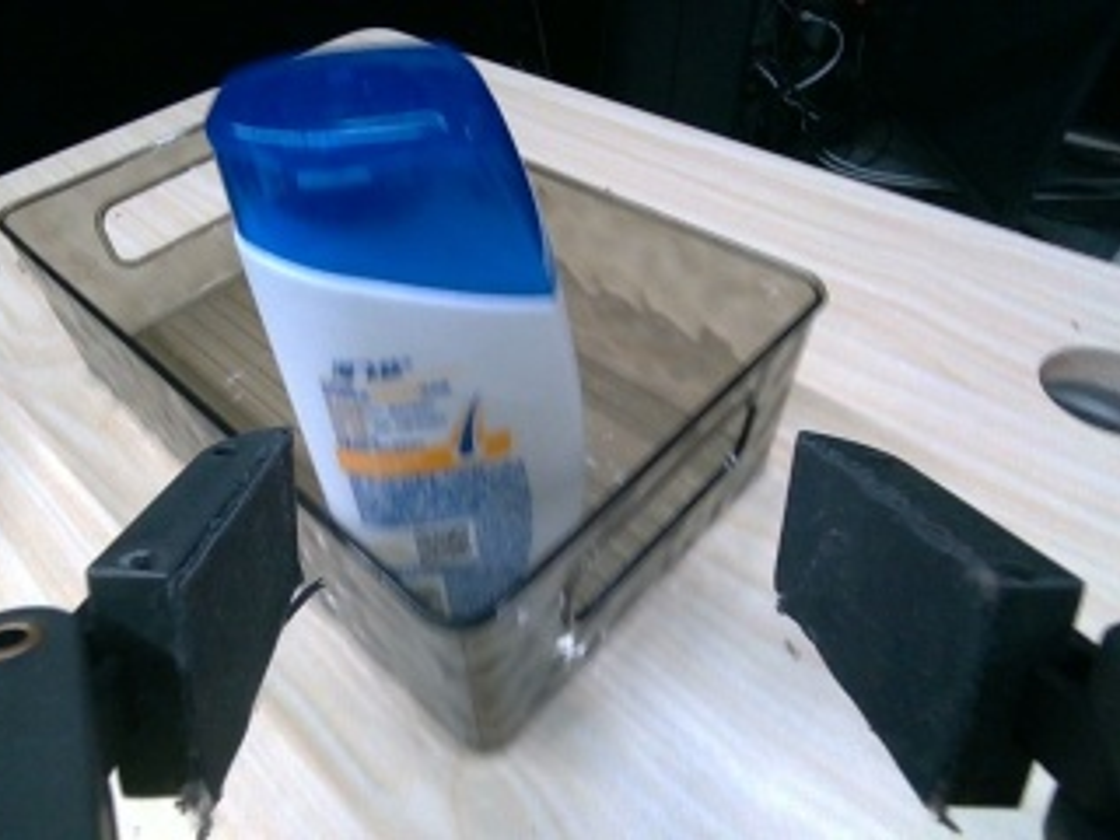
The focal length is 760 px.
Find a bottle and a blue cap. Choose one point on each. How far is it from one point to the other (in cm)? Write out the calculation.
Bottle: at (390, 236), depth: about 11.8 cm
Blue cap: at (369, 166), depth: about 11.1 cm
Gap across the image: about 0.9 cm
Depth gap = 11.8 - 11.1 = 0.7 cm
Straight-line distance = sqrt(gap across the image^2 + depth gap^2) = sqrt(0.9^2 + 0.7^2) = 1.1 cm
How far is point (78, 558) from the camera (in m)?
0.27
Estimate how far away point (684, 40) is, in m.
1.22
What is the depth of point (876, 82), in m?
1.56
